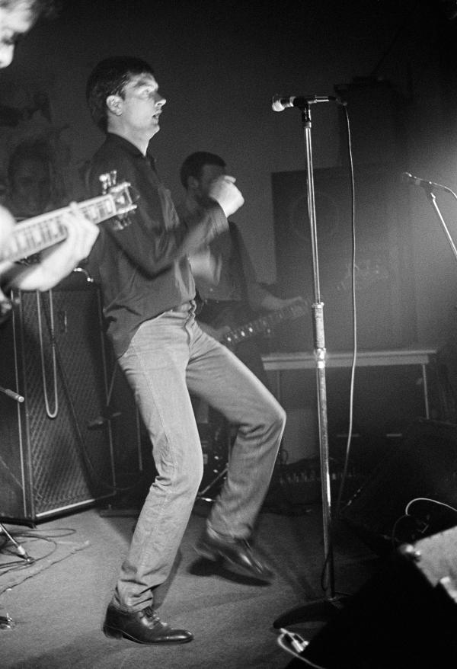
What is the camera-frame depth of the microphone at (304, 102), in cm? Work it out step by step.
Opposite edges: (271, 106), (337, 98)
Physical size parallel to the image plane ~ 21.5 cm
Apparent size = sqrt((337 - 271)**2 + (106 - 98)**2) = 66 px
Focal length ~ 720 px
Distance = focal length * physical size / apparent size = 720 * 21.5 / 66 = 234.5 cm
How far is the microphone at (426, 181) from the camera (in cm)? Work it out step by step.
Opposite edges: (402, 175), (450, 192)
Physical size parallel to the image plane ~ 20.0 cm
Apparent size = sqrt((450 - 402)**2 + (192 - 175)**2) = 51 px
Distance = focal length * physical size / apparent size = 720 * 20.0 / 51 = 282.4 cm
